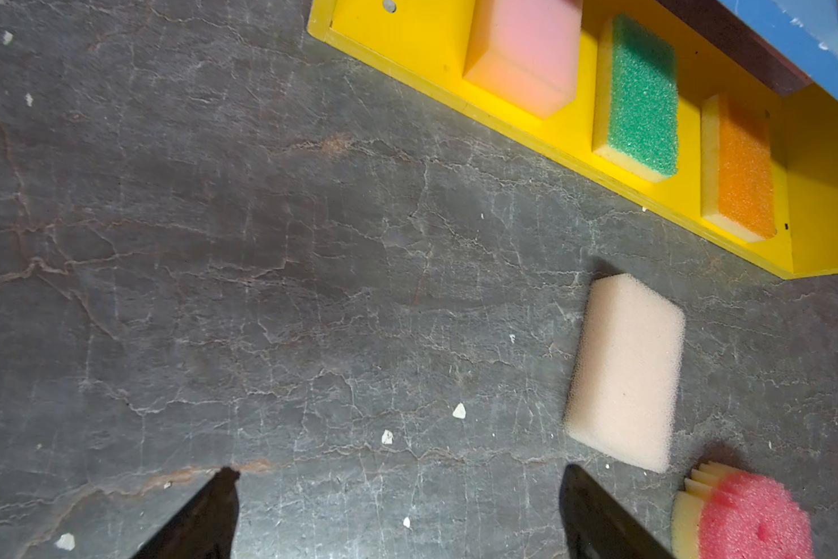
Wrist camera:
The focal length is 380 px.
Is less or more of the round red smiley sponge at [741, 529] found on the photo's left half than on its right half?
(A) more
(B) less
B

Which side of the frame should the arm head for if it wants to touch the round red smiley sponge at [741, 529]: right or left?
(A) left
(B) right
B

From the camera's view, which way, right or left, would the orange sponge at [737, 175] need to slide to meet the gripper?
(A) right
(B) left
B

Would pulling the pale sponge at [620, 406] to the left bring it closer to the centre of the photo?
(A) yes
(B) no
A

Of the two upright gridlines in a rule-of-thirds overlay, which one, left or right, is closer to the pale sponge at [620, 406]?
(A) left
(B) right
B

If I draw an arrow from the orange sponge at [737, 175] to the gripper, does it point right or left?
(A) left
(B) right
A

